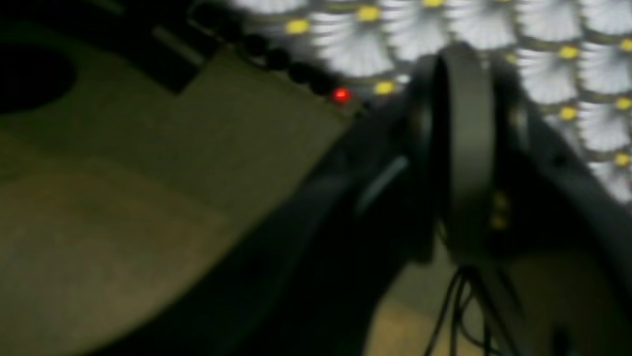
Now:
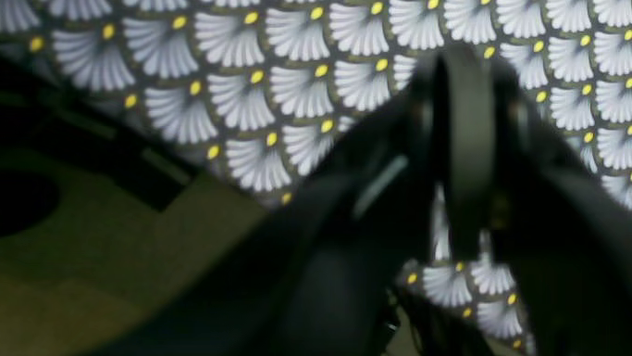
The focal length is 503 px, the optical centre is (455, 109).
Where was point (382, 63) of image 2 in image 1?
out of view
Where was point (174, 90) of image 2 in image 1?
out of view
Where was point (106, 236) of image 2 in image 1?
[124, 116]
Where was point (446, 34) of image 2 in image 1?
out of view
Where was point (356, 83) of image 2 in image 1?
out of view
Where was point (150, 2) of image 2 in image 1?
out of view
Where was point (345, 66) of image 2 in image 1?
out of view
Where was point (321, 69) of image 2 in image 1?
out of view
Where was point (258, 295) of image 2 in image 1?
on the gripper
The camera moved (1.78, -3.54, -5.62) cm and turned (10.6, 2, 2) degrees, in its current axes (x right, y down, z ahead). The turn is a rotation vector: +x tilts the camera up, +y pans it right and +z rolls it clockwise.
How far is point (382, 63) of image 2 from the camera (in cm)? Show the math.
Match in image 1: out of view, so can't triangulate
Depth by eye: about 24.1 cm
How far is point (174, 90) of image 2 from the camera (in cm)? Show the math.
Match in image 1: out of view, so can't triangulate
Depth by eye: about 21.4 cm
